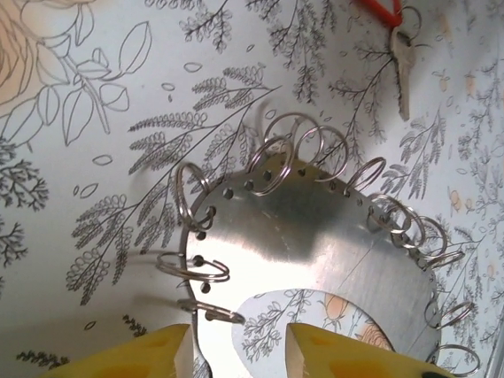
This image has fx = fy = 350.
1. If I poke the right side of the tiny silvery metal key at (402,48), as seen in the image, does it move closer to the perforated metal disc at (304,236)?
yes
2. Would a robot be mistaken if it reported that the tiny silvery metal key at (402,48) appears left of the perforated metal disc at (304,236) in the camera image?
yes
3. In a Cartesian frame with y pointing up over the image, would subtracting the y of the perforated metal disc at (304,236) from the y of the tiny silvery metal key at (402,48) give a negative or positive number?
positive
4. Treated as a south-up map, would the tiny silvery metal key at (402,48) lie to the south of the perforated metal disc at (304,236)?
yes
